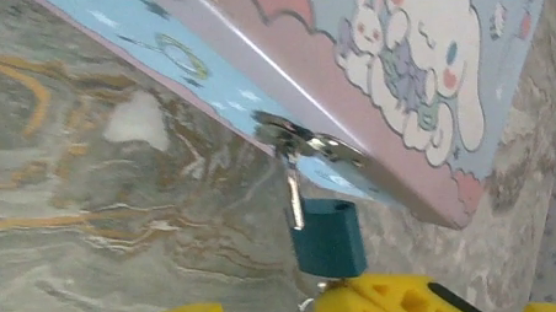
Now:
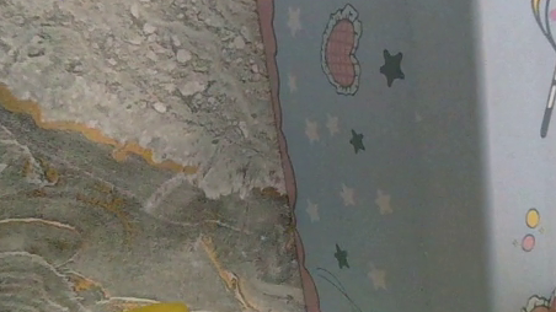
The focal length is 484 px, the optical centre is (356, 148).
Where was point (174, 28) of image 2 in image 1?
out of view
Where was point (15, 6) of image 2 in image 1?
out of view
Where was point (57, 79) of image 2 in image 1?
out of view
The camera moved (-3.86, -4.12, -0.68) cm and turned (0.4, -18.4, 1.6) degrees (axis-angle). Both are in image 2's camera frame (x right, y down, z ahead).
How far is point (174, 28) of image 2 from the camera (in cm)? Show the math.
Match in image 1: out of view, so can't triangulate
Estimated depth ≈ 11.2 cm
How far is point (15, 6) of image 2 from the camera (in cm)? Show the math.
Match in image 1: out of view, so can't triangulate
Estimated depth ≈ 9.3 cm
